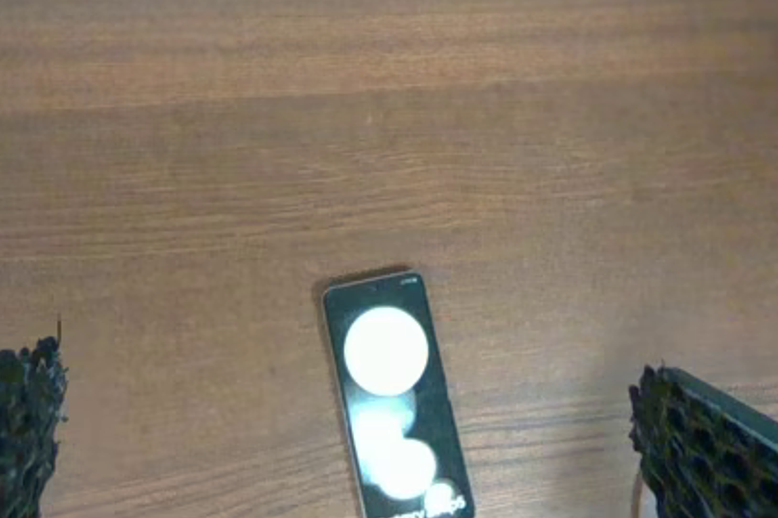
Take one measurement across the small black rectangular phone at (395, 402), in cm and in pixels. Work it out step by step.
Actual span ~ 6.9 cm
Edge pixels: (346, 414), (446, 391)
Span in the image = sqrt((446 - 346)**2 + (414 - 391)**2) = 103 px
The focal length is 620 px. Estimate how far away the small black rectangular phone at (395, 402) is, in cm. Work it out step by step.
Distance from the camera = focal length * actual span / span in the image = 620 * 6.9 / 103 = 41.5 cm
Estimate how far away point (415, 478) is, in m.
0.402
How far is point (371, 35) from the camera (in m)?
0.479
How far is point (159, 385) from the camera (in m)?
0.392
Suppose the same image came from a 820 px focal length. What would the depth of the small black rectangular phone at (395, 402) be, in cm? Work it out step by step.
Distance from the camera = focal length * actual span / span in the image = 820 * 6.9 / 103 = 54.9 cm
